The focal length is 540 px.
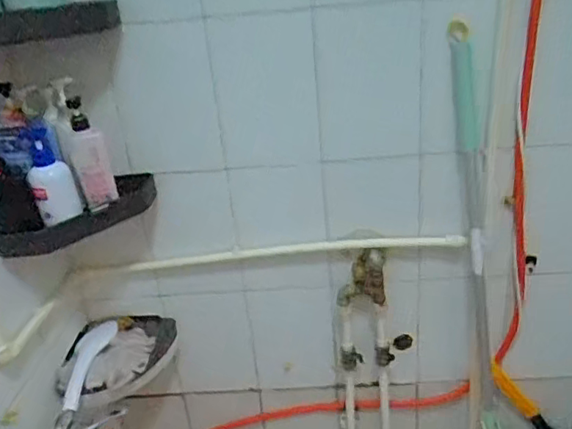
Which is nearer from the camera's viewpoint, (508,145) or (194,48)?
(194,48)

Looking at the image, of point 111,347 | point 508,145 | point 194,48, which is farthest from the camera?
point 508,145

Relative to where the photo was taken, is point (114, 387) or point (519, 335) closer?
point (114, 387)

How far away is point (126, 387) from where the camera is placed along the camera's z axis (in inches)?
43.33

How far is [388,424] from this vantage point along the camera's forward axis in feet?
4.441

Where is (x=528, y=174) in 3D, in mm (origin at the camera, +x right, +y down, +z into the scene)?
(520, -86, 1151)

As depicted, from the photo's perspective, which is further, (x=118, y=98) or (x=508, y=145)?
(x=508, y=145)

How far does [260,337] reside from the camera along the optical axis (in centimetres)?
128.0

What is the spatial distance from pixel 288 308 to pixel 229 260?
7.50 inches

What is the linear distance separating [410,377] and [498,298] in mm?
283

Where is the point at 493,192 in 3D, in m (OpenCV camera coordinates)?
(0.515, -0.054, 1.332)

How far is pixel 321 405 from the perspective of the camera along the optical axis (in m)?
1.348

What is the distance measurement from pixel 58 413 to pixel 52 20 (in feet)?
2.410

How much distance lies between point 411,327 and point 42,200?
81.4 centimetres

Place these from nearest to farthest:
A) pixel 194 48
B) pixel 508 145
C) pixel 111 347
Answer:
pixel 194 48 → pixel 111 347 → pixel 508 145

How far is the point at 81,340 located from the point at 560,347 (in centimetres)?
111.2

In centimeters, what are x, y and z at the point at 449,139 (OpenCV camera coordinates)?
(35.9, -16.5, 117.8)

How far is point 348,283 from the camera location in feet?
3.832

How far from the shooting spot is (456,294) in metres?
1.192

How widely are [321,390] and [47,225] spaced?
0.762m

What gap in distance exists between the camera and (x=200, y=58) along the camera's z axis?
1.024 meters

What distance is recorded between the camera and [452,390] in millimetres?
1317

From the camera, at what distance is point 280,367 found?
4.322ft
